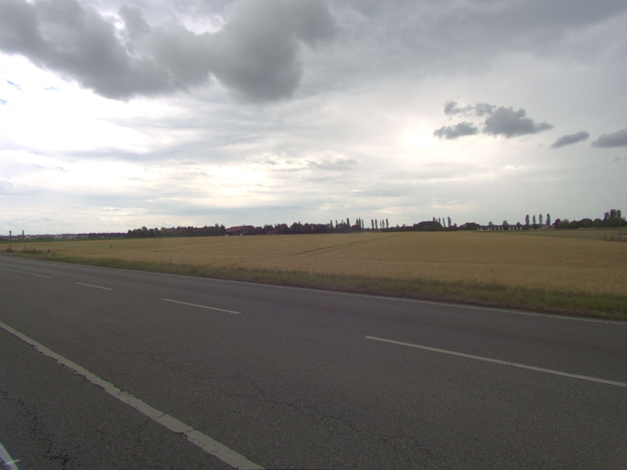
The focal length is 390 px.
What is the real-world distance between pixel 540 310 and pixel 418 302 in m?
2.38

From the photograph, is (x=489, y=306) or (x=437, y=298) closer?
(x=489, y=306)

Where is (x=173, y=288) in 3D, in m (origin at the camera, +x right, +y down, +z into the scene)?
(-4.40, 1.63, 12.00)

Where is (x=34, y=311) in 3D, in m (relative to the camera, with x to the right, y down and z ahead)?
(-5.99, 1.59, 8.04)

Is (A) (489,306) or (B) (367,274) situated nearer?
(A) (489,306)

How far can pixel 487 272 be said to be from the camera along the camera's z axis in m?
15.2

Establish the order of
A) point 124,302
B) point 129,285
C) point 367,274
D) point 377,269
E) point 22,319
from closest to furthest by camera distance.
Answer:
point 22,319
point 124,302
point 129,285
point 367,274
point 377,269

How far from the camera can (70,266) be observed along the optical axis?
76.1 ft

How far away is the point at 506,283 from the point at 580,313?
14.3 ft

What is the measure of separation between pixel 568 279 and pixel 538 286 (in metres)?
2.00

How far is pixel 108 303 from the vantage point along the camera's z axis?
921 centimetres

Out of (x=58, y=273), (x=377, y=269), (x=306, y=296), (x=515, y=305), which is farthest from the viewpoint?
(x=58, y=273)

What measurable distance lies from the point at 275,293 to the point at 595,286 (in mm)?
8930

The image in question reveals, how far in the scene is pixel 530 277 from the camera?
44.9 ft

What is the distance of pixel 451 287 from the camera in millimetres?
10609

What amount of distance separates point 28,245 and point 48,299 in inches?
1755

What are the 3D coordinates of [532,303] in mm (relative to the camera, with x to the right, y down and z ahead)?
(4698, 1426, 8736)

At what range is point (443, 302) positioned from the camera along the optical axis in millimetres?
9341

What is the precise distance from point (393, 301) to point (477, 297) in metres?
1.91

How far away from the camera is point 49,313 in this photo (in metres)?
7.80

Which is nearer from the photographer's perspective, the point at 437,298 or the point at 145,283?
the point at 437,298

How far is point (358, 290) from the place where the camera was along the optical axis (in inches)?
435

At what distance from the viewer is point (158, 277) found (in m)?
16.0
